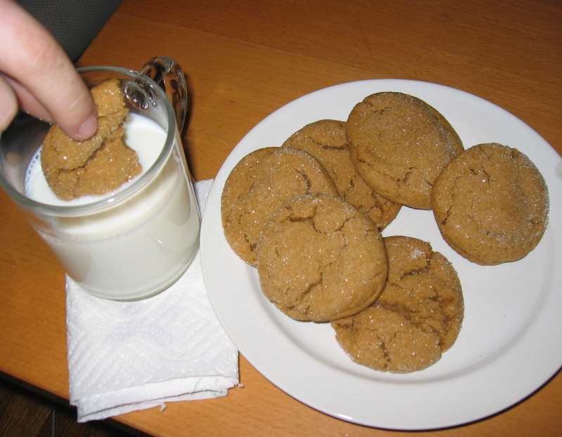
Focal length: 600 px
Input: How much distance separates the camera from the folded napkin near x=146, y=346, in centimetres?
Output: Approx. 33.8 cm
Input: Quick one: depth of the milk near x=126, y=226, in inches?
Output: Approx. 11.9 in
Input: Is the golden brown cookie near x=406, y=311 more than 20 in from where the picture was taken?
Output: No
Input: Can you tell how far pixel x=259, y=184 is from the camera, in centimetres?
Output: Approx. 35.7 cm
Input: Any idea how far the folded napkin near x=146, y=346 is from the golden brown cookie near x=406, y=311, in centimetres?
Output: Approx. 14.7 cm
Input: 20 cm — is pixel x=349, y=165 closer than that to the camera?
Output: No
